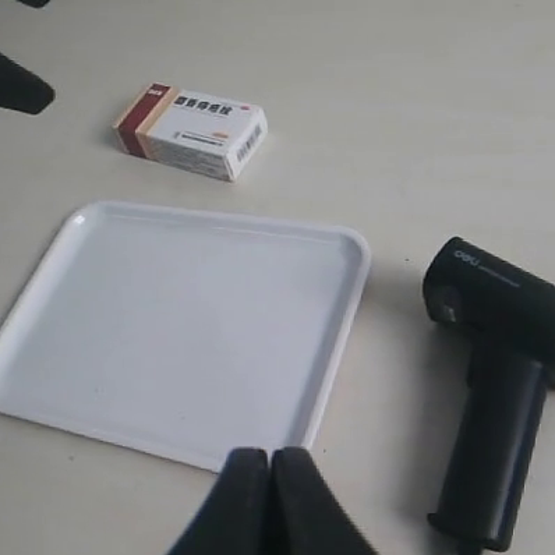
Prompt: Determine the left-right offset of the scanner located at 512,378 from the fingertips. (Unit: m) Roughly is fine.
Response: 0.13 right

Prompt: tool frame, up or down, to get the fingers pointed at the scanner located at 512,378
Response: down

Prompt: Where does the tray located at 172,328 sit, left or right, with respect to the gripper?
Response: left

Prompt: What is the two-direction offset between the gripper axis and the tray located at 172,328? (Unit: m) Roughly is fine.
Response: 0.06 left, 0.11 down

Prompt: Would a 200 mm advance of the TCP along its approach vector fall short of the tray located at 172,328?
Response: Yep

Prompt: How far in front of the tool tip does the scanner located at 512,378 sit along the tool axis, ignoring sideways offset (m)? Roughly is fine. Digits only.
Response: 0.23

